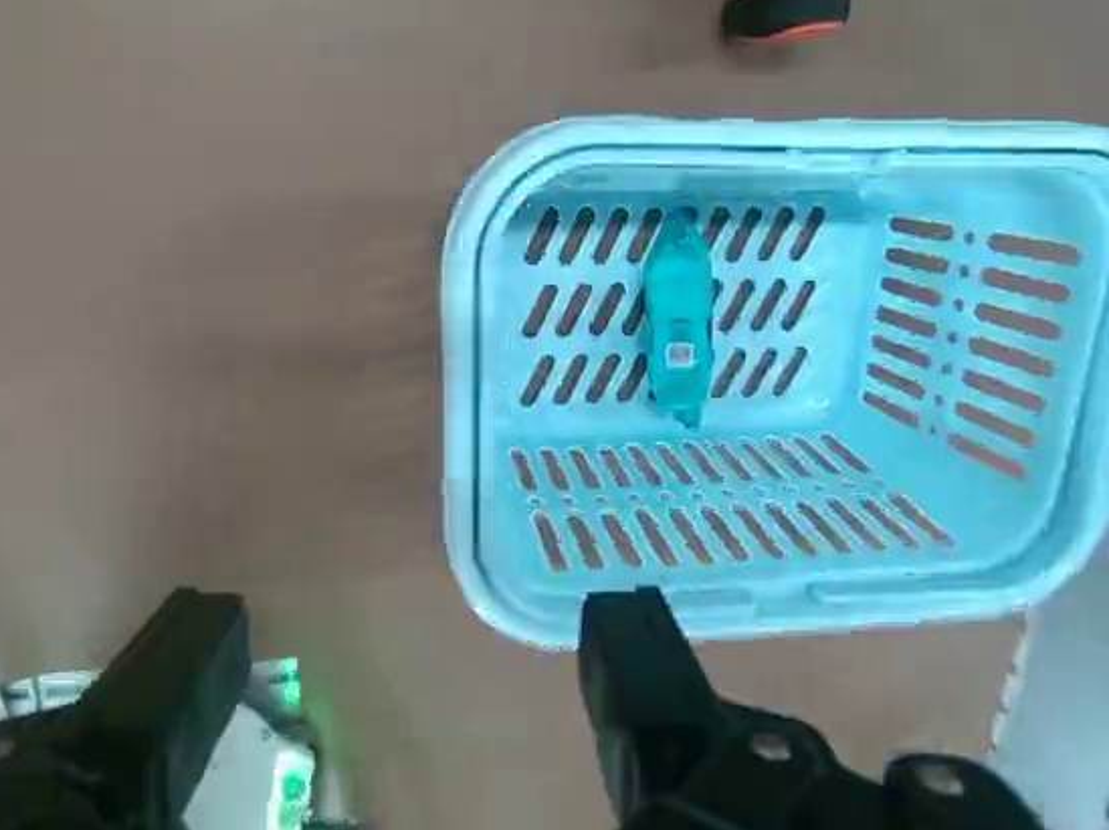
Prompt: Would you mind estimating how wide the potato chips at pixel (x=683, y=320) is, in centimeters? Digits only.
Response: 4.0

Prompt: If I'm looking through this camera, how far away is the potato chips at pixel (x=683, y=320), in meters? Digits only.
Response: 0.463

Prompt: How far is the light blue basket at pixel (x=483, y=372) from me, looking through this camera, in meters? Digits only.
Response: 0.319

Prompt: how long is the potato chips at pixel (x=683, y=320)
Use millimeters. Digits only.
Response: 132

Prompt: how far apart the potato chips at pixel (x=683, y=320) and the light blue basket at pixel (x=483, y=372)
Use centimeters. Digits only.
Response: 19.0

